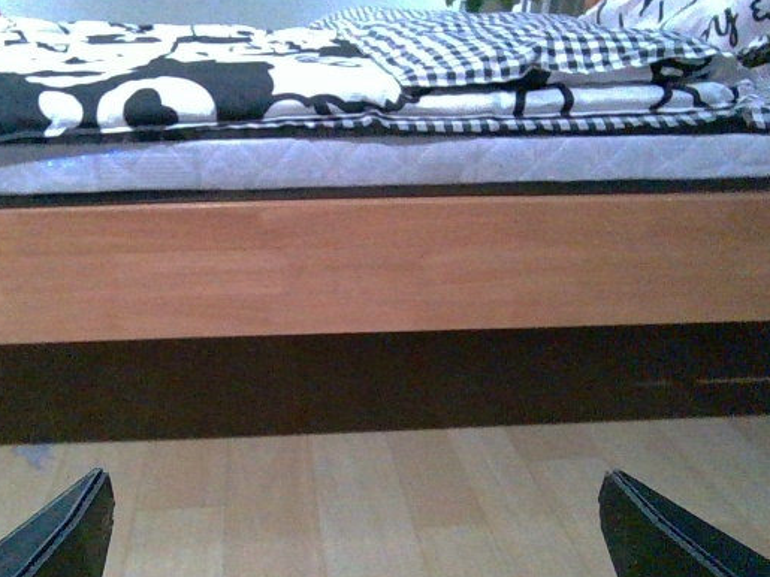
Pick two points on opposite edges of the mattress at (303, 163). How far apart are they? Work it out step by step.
Actual size ≈ 5.6 cm
Edges: (302, 137), (304, 188)
Size in the image = √((304 - 302)² + (188 - 137)²) = 51 px
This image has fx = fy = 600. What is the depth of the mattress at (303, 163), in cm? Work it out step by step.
Distance = focal length × actual size / size in the image = 600 × 5.6 / 51 = 65.9 cm
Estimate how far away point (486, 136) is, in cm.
68.8
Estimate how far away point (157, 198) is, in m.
0.671
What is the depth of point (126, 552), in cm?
77.8
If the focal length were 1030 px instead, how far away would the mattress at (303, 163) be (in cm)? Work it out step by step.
Distance = focal length × actual size / size in the image = 1030 × 5.6 / 51 = 113.1 cm
